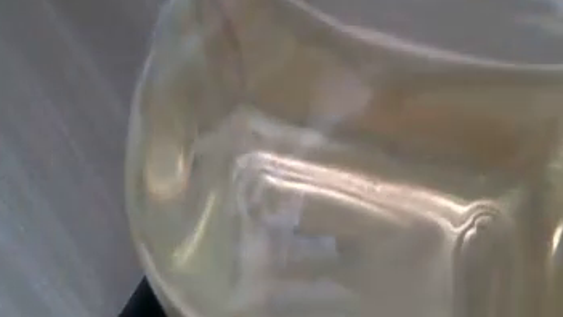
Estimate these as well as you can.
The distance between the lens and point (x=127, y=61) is 47.1 cm.
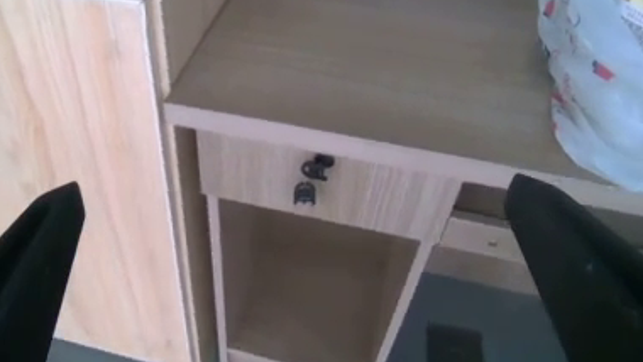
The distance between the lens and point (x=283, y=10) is 71.3 cm.
